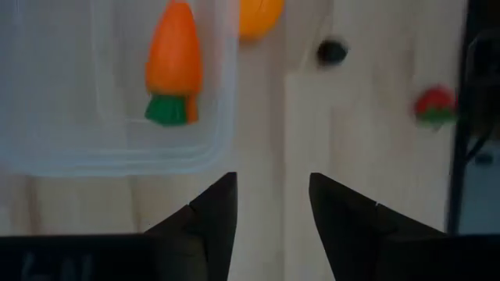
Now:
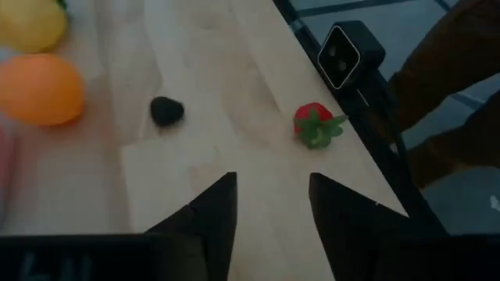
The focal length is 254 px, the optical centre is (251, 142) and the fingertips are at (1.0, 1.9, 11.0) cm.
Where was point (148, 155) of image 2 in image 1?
[307, 87]
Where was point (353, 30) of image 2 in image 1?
out of view
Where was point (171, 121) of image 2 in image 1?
[332, 60]
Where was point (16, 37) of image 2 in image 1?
out of view
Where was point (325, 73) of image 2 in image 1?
[467, 65]
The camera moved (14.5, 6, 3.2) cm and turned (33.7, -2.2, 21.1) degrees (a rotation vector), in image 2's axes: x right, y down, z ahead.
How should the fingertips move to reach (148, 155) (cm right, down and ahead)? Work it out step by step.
In image 1: (307, 87)
Lens distortion: small
Without the rotation = (307, 87) rotated by (-33.7, 2.2, -21.1) degrees = (323, 219)
Shift in x = 323 - 148 = 175 px
Pixels from centre = 323 - 251 = 72 px
Depth = (focal length · move right - pixels from centre · move ahead) / shift = (254 · 14.5 - 72 · 3.2) / 175 = (3683 - 230.4) / 175 = 3452.6 / 175 = 19.7 cm
Right of the camera = (x - centre x) · depth / focal length = (148 - 251) · 19.7 / 254 = -8.0 cm
Down from the camera = (y - centre y) · depth / focal length = (155 - 142) · 19.7 / 254 = 1.0 cm
Offset = (right, down, depth) - fingertips = (-8.0, 1.0, 19.7) - (1.0, 1.9, 11.0) = (-9.0, -0.9, 8.7) cm
Would closing now pinch that exact spot? no
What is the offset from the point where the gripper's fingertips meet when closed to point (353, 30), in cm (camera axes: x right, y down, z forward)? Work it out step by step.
In image 1: out of view, so can't triangulate
Estimated depth ≈ 20.8 cm
Right of the camera = (x - centre x) · depth / focal length = (353 - 251) · 20.8 / 254 = 8.4 cm
Down from the camera = (y - centre y) · depth / focal length = (30 - 142) · 20.8 / 254 = -9.2 cm
Offset = (right, down, depth) - fingertips = (8.4, -9.2, 20.8) - (1.0, 1.9, 11.0) = (7.4, -11.1, 9.8) cm
Would closing now pinch that exact spot? no
